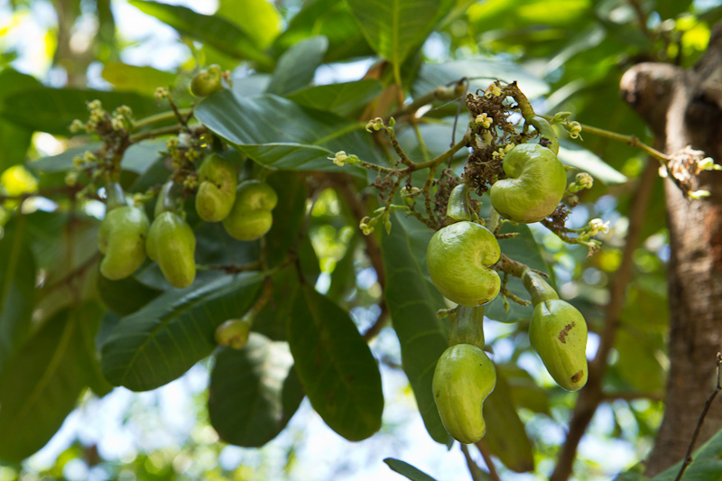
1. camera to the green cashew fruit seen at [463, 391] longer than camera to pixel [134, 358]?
No.
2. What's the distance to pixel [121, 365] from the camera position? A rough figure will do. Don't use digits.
Forty-seven centimetres.
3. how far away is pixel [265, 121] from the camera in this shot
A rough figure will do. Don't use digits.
Forty-five centimetres.
